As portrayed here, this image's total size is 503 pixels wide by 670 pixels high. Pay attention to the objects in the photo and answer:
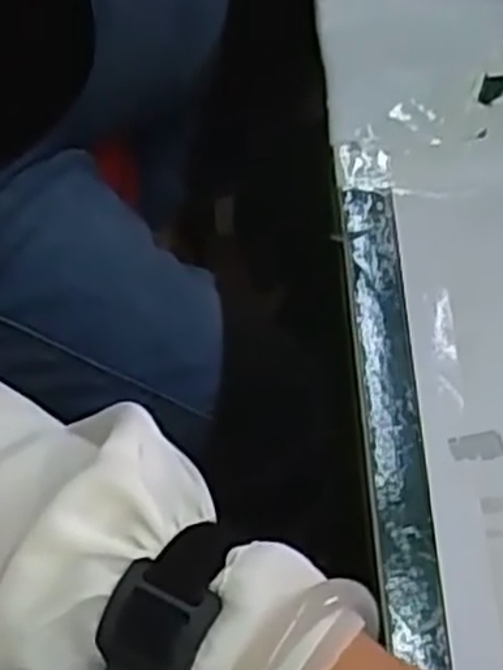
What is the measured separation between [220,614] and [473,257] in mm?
228

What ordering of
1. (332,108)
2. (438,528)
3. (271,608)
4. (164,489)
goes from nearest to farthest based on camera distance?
(271,608) → (164,489) → (438,528) → (332,108)

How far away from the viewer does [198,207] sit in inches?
40.93

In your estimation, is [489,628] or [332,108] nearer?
[489,628]

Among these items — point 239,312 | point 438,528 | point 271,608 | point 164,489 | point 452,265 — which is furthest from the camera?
point 239,312

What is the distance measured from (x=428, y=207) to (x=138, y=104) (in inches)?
18.52

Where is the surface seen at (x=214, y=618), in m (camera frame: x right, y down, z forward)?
(-0.012, 0.090, 0.282)

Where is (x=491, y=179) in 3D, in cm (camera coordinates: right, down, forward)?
(11.9, -7.6, 46.7)

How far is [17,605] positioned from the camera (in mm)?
294

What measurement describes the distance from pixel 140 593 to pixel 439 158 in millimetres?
288

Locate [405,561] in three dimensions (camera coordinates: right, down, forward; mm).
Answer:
(61, 90, 356)

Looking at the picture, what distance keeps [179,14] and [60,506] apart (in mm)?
584

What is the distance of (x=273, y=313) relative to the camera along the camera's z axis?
3.710ft

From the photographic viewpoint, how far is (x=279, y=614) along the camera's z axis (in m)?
0.277

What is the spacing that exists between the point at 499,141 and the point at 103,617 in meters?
0.324

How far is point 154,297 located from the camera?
681mm

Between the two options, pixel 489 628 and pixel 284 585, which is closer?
pixel 284 585

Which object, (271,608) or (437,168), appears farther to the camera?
(437,168)

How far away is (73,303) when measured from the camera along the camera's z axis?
653mm

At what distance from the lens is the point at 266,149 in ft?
3.112

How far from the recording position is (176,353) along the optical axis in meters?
0.671

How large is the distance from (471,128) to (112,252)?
293 millimetres

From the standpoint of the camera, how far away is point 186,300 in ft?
2.256
